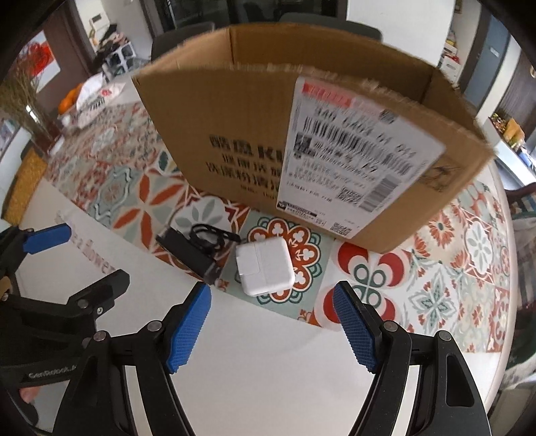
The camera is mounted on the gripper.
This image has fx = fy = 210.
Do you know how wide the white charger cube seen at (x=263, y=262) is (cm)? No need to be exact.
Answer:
Approximately 4 cm.
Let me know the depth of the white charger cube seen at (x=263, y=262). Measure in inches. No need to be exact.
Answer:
Close to 7 in.
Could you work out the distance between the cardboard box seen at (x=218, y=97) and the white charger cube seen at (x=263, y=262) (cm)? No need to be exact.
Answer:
13 cm or so.
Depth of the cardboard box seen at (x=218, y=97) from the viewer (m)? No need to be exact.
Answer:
It's about 0.10 m away.
